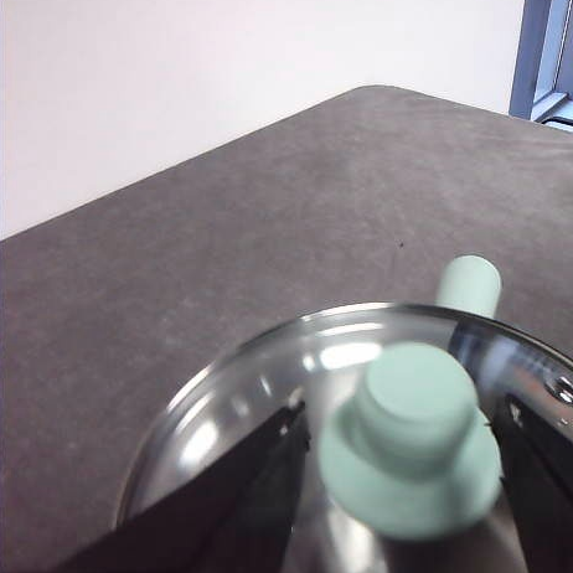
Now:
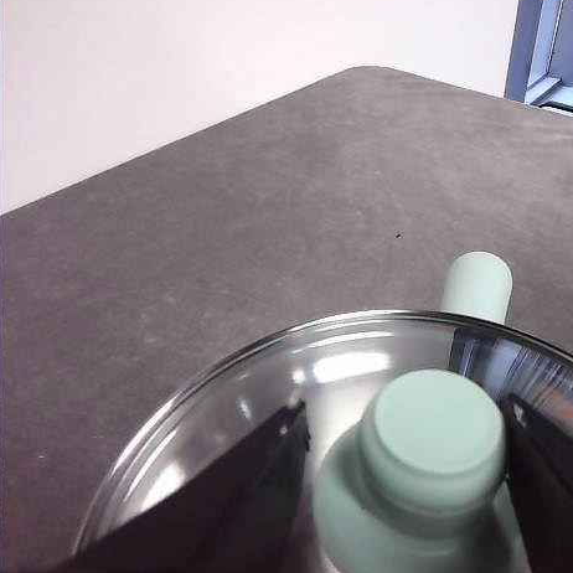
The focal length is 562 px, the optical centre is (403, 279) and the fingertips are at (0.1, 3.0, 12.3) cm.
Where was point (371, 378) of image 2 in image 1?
[369, 363]
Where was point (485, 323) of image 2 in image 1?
[468, 315]
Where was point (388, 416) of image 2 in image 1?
[379, 379]
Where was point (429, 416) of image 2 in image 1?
[410, 379]
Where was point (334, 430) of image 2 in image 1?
[337, 406]
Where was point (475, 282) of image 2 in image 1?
[466, 281]
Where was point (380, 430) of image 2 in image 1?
[372, 391]
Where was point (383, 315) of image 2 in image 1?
[381, 309]
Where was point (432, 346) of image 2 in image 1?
[421, 335]
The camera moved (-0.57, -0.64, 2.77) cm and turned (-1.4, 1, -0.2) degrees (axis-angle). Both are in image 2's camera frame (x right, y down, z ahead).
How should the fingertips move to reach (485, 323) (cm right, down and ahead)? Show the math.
In image 1: (468, 315)
Lens distortion: small
Without the rotation = (468, 315) rotated by (1.4, -1, 0.2) degrees = (458, 301)
Disparity in x = 458 - 485 = -27 px
Pixels from centre = 458 - 403 = 55 px
Depth = (focal length * move right - pixels from centre * move ahead) / disparity = (562 * (-0.57) - 55 * 2.77) / (-27) = (-320.34 - 152.35) / (-27) = -472.69 / (-27) = 17.5 cm
Right of the camera = (x - centre x) * depth / focal length = (485 - 403) * 17.5 / 562 = 2.6 cm
Down from the camera = (y - centre y) * depth / focal length = (323 - 279) * 17.5 / 562 = 1.4 cm
Offset = (right, down, depth) - fingertips = (2.6, 1.4, 17.5) - (0.1, 3.0, 12.3) = (2.5, -1.6, 5.2) cm
Is that point where the fingertips would close? no
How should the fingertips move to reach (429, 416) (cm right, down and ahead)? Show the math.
In image 1: (410, 379)
Lens distortion: small
Without the rotation = (410, 379) rotated by (1.4, -1, 0.2) degrees = (400, 365)
Disparity in y = 365 - 416 = -51 px
Pixels from centre = 365 - 279 = 86 px
Depth = (focal length * move down - pixels from centre * move ahead) / disparity = (562 * (-0.64) - 86 * 2.77) / (-51) = (-359.68 - 238.22) / (-51) = -597.9 / (-51) = 11.7 cm
Right of the camera = (x - centre x) * depth / focal length = (429 - 403) * 11.7 / 562 = 0.5 cm
Down from the camera = (y - centre y) * depth / focal length = (416 - 279) * 11.7 / 562 = 2.9 cm
Offset = (right, down, depth) - fingertips = (0.5, 2.9, 11.7) - (0.1, 3.0, 12.3) = (0.4, -0.1, -0.6) cm
Is that point where the fingertips would close? yes
